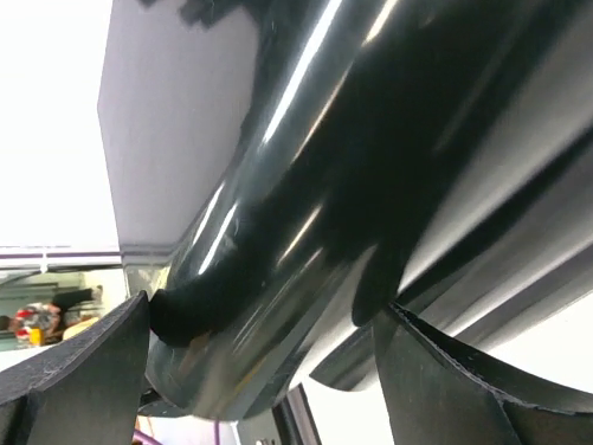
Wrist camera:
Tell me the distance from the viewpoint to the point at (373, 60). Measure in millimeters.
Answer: It's roughly 82 mm from the lens.
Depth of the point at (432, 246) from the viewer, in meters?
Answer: Roughly 0.110 m from the viewpoint.
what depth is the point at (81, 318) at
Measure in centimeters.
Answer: 480.7 cm, roughly.
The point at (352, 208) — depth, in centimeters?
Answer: 9.7 cm, roughly.
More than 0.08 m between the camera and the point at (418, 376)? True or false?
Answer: True
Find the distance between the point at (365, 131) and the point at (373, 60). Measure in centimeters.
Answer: I'd say 1.3 cm.
